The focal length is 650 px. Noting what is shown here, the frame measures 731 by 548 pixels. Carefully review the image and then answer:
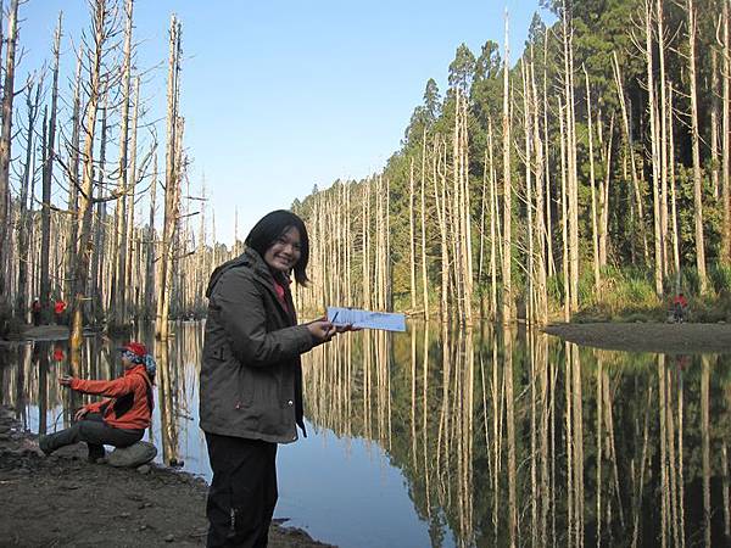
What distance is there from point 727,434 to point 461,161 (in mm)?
29871

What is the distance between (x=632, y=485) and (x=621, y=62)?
1143 inches

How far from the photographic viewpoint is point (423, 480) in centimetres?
570

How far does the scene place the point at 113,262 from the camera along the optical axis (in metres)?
27.5

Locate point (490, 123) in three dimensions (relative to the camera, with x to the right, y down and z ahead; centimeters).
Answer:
(688, -829, 3559)

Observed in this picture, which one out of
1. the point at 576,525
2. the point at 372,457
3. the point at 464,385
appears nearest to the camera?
the point at 576,525

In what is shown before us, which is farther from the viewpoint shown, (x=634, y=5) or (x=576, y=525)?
(x=634, y=5)

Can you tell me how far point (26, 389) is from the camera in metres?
11.0

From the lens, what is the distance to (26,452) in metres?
6.18

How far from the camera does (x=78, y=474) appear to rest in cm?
557

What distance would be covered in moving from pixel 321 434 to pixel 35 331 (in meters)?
19.2

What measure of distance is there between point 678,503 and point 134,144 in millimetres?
29890

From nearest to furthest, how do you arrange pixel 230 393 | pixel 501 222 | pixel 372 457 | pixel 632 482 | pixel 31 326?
pixel 230 393 → pixel 632 482 → pixel 372 457 → pixel 31 326 → pixel 501 222

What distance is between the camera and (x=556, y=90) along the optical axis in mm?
34375

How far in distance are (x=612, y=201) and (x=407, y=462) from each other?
31.5 m

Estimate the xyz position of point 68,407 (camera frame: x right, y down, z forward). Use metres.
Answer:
(-4.31, 1.94, 9.40)

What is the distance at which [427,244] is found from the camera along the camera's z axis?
170ft

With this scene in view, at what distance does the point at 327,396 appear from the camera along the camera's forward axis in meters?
11.1

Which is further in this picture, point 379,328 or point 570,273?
point 570,273

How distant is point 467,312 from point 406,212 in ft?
78.3

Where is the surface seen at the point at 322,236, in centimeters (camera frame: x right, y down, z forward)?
(-454, -390, 6788)

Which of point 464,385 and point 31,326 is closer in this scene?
point 464,385

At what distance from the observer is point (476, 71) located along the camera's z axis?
142ft
